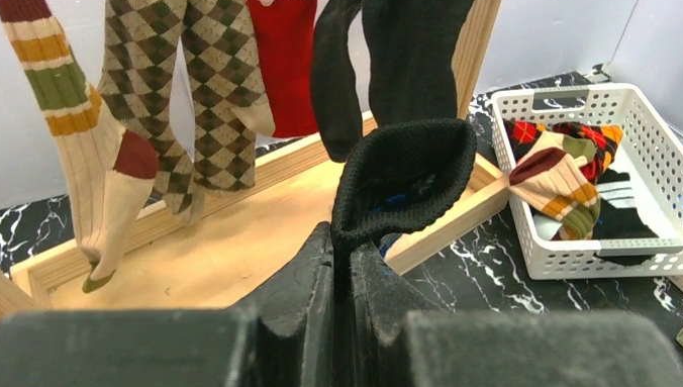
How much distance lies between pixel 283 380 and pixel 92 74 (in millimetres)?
623

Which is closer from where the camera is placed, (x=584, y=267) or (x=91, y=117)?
(x=91, y=117)

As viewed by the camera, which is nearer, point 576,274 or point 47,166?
point 576,274

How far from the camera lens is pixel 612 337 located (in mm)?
32

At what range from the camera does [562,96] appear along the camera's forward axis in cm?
65.0

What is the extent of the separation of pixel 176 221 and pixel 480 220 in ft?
1.312

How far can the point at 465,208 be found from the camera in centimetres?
53.8

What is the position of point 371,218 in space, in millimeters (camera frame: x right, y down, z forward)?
(9, 8, 136)

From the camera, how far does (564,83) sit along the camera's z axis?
2.681 ft

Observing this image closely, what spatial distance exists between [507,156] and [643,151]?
0.214 m

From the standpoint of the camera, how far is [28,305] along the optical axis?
395 mm

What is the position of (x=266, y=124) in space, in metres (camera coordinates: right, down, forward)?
(-0.079, -0.073, 0.462)

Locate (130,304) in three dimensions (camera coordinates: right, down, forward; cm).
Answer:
(-24.4, 12.9, 51.1)

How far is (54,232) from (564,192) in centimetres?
65.0

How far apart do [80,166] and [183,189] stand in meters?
0.154

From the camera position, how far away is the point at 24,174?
611 mm

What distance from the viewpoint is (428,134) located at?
15.0cm

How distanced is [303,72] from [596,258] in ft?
1.228

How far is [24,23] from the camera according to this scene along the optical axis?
11.25 inches

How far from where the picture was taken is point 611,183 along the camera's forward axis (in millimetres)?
583

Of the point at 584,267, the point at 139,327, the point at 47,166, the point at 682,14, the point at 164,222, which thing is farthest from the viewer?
the point at 682,14

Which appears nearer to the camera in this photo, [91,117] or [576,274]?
[91,117]

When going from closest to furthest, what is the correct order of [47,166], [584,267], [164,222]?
1. [584,267]
2. [164,222]
3. [47,166]
